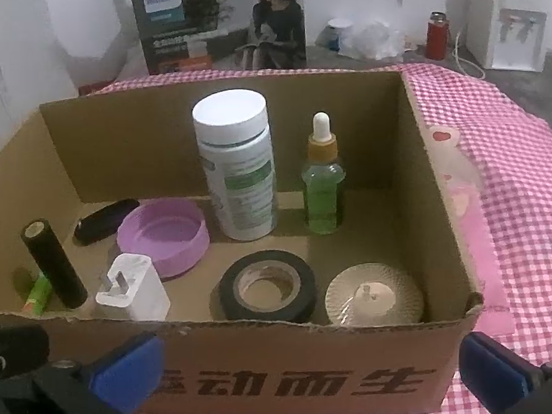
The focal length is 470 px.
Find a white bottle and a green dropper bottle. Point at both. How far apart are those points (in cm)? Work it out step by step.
White bottle: pixel (235, 169), depth ≈ 31.1 cm
Green dropper bottle: pixel (322, 188), depth ≈ 33.2 cm
Offset in the image plane ≈ 6.0 cm
Depth offset = 33.2 − 31.1 = 2.1 cm
Straight-line distance = √(offset in the image plane² + depth offset²) = √(6.0² + 2.1²) = 6.4 cm
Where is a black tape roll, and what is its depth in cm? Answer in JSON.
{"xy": [265, 285], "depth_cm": 32.4}
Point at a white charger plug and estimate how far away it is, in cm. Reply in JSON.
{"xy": [133, 290], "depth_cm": 26.9}
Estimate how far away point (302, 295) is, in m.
0.300
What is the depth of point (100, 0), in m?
1.409
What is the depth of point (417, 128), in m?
0.275
